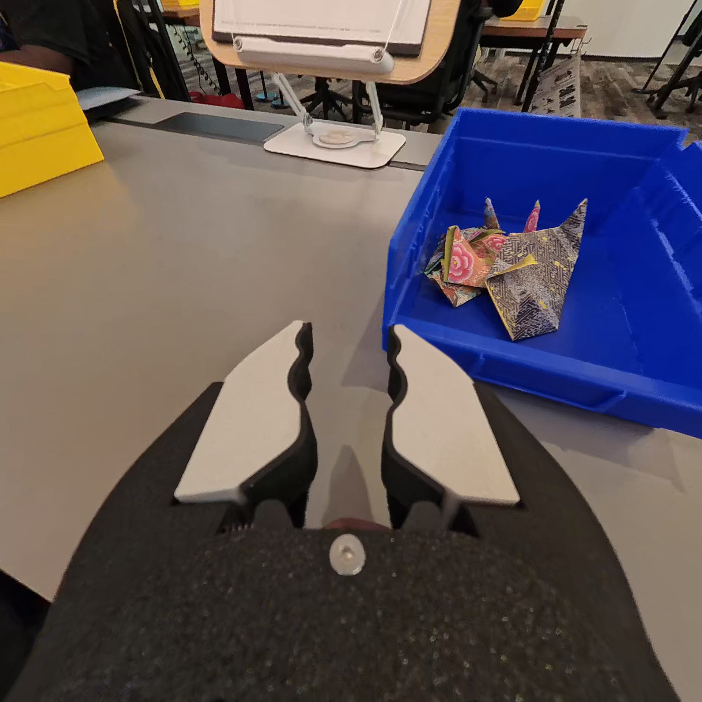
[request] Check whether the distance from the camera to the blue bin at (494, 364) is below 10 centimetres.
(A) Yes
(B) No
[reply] B
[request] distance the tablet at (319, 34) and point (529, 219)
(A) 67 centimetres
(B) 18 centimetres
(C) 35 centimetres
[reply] C
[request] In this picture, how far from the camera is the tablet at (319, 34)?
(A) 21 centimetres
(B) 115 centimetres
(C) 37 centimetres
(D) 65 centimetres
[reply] C
